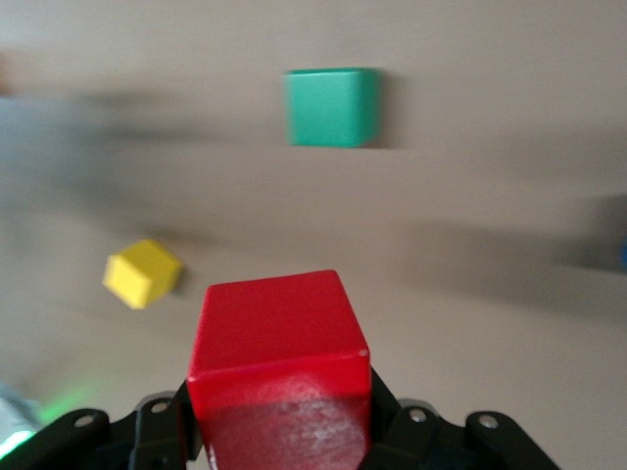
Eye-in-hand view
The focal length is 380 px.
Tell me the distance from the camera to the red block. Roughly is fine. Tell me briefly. The red block sits about 108 millimetres away.
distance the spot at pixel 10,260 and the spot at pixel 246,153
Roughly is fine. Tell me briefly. I get 487 millimetres.
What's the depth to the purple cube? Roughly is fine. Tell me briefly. There isn't a purple cube in this view.
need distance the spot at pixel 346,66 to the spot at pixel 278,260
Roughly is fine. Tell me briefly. About 187 millimetres.
